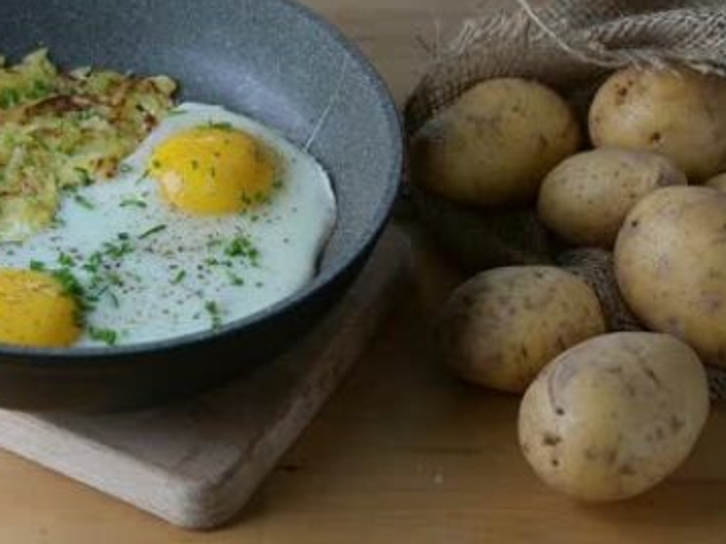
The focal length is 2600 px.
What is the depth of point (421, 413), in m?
1.036
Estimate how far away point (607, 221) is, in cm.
106.9
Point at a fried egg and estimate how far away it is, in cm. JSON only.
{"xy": [134, 245], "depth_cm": 103.7}
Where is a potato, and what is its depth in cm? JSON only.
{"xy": [686, 122], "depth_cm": 108.4}
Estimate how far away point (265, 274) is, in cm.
102.7
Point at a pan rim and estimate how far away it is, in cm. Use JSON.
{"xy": [63, 352], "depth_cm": 91.8}
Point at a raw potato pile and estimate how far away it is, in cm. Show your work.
Pixel: (666, 251)
Opposite edges: (601, 498), (642, 69)
Apparent size = √((642 - 601)² + (498 - 69)²) = 431 px
Actual size ≈ 17.0 cm
Distance = focal length · actual size / apparent size = 2600 · 17.0 / 431 = 102.6 cm
